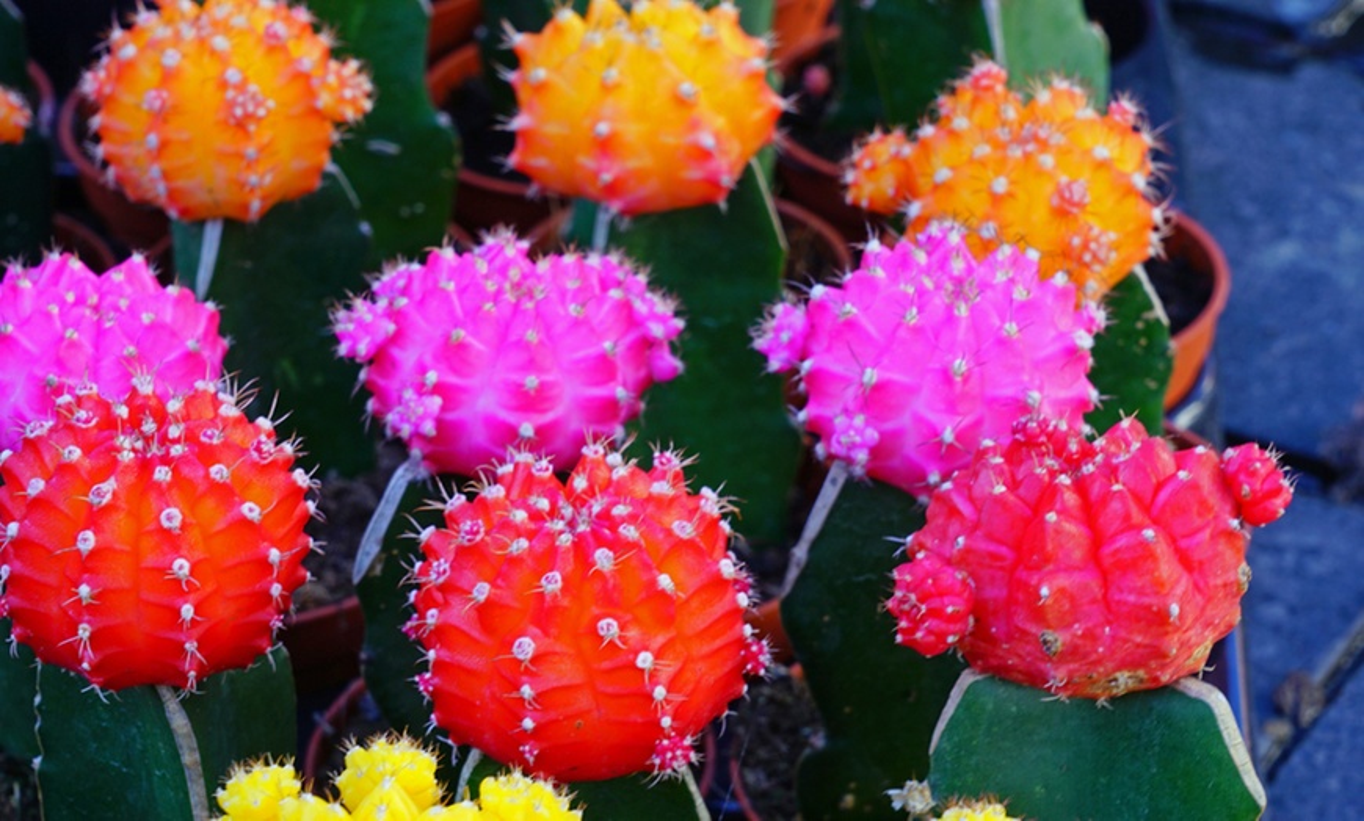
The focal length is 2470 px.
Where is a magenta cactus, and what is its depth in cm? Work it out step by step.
Position in the image: (933, 354)
Edges: (773, 370), (1102, 323)
Span in pixels = sqrt((1102 - 773)**2 + (370 - 323)**2) = 332 px
Actual span ~ 4.5 cm
Depth = focal length * actual span / span in pixels = 2470 * 4.5 / 332 = 33.5 cm
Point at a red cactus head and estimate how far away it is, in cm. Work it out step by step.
Position in the image: (582, 618)
Edges: (409, 624), (748, 605)
Span in pixels = sqrt((748 - 409)**2 + (624 - 605)**2) = 340 px
Actual span ~ 4.1 cm
Depth = focal length * actual span / span in pixels = 2470 * 4.1 / 340 = 29.8 cm
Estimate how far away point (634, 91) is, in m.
0.38
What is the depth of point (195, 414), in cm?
31.6
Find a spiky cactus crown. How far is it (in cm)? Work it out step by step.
Position in the image: (1087, 556)
Edges: (889, 603), (1287, 503)
Span in pixels = sqrt((1287 - 889)**2 + (603 - 503)**2) = 410 px
Actual span ~ 5.0 cm
Depth = focal length * actual span / span in pixels = 2470 * 5.0 / 410 = 30.1 cm
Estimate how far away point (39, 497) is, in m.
0.30
